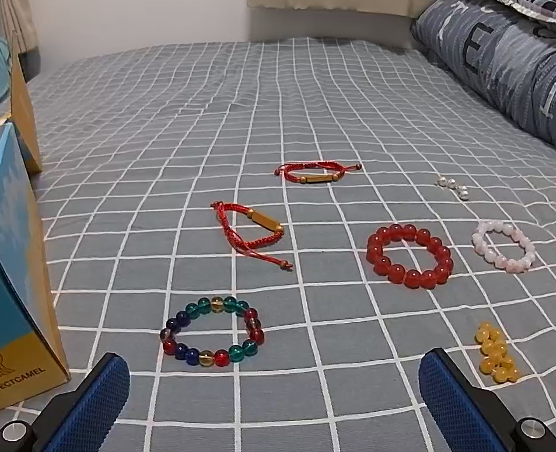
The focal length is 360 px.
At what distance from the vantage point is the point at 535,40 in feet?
1.956

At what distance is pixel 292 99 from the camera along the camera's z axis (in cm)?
73.3

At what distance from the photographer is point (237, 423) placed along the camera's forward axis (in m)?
0.169

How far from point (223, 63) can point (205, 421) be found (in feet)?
3.319

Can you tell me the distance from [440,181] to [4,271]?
1.391ft

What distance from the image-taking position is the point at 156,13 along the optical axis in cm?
106.0

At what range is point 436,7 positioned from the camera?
0.962 meters

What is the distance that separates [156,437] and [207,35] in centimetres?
126.3

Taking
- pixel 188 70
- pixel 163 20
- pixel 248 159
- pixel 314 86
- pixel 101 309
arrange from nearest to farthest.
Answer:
pixel 101 309
pixel 248 159
pixel 314 86
pixel 188 70
pixel 163 20

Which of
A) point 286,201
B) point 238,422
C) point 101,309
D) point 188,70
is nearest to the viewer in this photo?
point 238,422

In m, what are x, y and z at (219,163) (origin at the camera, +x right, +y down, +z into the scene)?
(-0.074, -0.079, 0.444)

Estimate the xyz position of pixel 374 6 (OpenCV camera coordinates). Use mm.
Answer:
(308, -711, 966)

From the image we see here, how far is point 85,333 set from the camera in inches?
8.78

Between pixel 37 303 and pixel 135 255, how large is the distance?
0.110m

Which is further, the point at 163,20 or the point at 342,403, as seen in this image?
the point at 163,20

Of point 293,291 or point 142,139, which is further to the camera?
point 142,139

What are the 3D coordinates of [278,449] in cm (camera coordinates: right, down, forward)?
(0.1, 11.2, 15.5)

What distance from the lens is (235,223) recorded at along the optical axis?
0.325 m

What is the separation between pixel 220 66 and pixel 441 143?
0.697 metres

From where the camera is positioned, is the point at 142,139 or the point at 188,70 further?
the point at 188,70

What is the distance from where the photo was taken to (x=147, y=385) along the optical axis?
0.623 ft

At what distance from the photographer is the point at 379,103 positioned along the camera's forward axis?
2.414ft

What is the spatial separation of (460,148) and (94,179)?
1.773 feet
